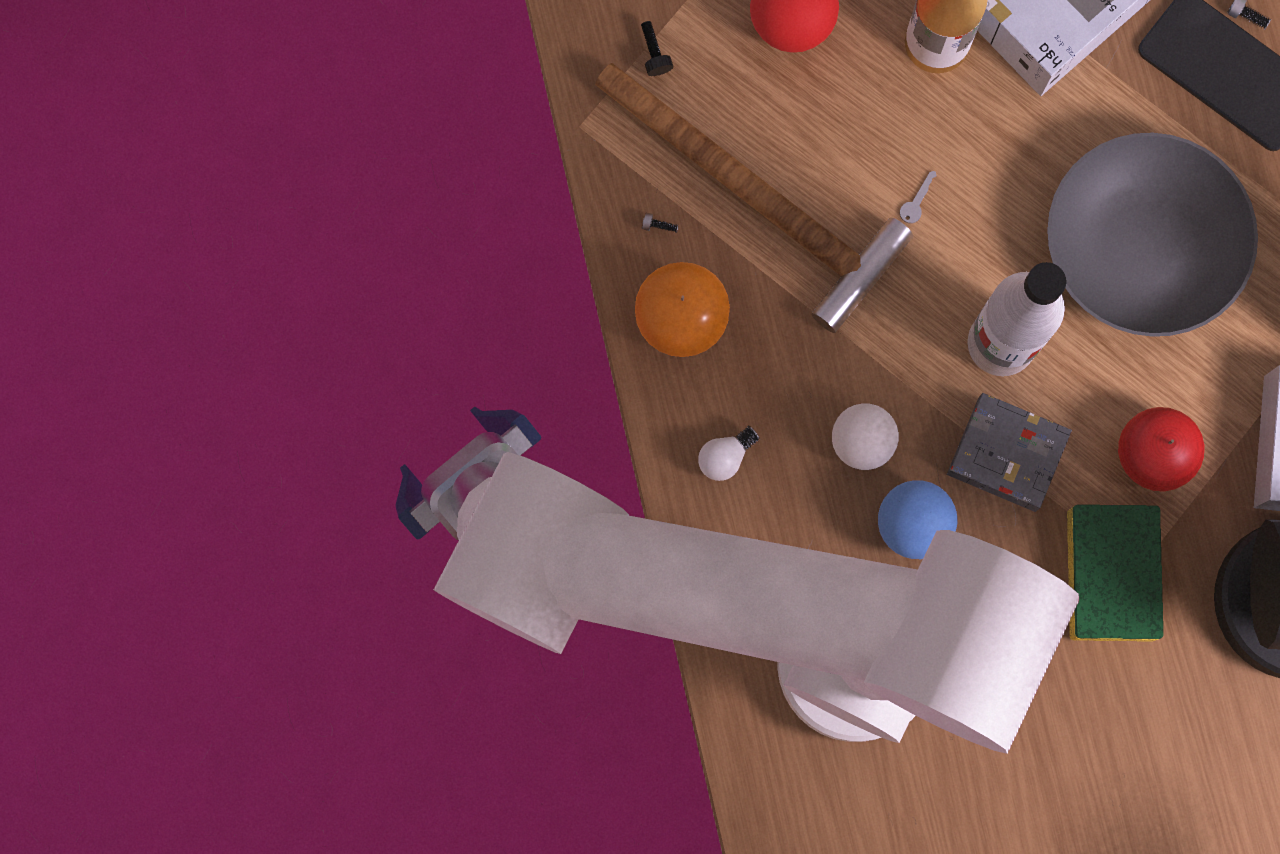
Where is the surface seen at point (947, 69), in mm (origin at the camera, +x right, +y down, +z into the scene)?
(273, -317, 1991)

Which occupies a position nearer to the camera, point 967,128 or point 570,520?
point 570,520

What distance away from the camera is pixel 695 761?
8.851 ft

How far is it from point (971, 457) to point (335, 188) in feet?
3.849

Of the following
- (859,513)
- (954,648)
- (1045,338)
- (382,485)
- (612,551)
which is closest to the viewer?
(954,648)

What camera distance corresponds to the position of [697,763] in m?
2.697

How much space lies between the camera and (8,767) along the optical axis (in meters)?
2.704

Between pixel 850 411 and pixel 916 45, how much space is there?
331mm

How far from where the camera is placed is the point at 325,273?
2.803m

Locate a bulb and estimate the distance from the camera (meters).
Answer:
[726, 454], 1.907 meters

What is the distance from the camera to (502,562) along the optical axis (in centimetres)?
152.5

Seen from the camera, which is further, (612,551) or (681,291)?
(681,291)

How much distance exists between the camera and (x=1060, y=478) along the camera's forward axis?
6.353 ft

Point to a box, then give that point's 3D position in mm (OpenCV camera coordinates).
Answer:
(1009, 452), at (315, 22, 1912)

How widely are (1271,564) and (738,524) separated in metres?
0.444

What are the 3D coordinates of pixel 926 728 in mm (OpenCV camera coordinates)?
(243, 256, 1902)

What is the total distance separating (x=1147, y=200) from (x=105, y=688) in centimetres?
142.1

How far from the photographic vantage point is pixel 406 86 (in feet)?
9.328

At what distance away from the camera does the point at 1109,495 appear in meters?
1.934
